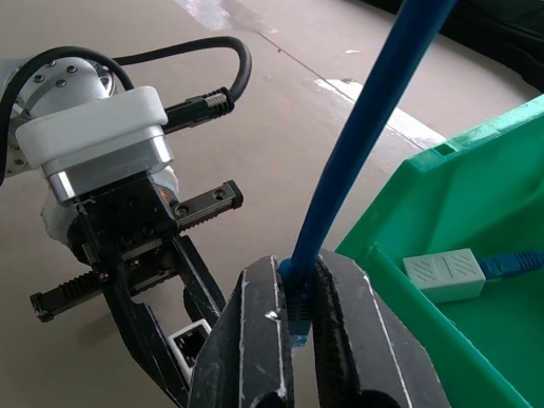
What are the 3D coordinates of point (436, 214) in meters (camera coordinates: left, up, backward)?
(-0.075, -0.005, -0.192)

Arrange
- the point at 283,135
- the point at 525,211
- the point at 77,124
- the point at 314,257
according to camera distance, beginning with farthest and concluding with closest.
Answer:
the point at 283,135 → the point at 525,211 → the point at 77,124 → the point at 314,257

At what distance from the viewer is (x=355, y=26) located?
0.450 metres

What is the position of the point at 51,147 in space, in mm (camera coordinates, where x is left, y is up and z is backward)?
(78, 20, -143)

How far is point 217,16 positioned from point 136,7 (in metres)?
0.112

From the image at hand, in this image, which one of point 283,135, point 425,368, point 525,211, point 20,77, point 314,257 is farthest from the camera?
point 283,135

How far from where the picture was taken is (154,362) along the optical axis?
0.150 m

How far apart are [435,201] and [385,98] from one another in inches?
5.21

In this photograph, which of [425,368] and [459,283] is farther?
[459,283]

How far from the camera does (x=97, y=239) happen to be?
0.546 ft

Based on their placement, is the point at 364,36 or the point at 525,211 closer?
the point at 525,211

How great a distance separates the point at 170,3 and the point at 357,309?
53.9 cm

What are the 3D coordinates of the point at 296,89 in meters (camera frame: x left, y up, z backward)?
(-0.022, 0.103, -0.378)

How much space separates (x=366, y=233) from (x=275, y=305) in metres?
0.108

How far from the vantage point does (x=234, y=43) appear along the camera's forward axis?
0.218 metres

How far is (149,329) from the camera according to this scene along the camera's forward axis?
158mm

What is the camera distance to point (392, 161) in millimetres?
307

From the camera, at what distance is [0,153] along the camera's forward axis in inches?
8.18

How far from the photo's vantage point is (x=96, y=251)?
166mm

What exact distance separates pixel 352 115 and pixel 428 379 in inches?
1.64

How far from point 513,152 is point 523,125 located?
0.057 feet

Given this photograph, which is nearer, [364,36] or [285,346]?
[285,346]

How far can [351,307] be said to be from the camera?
2.78 inches
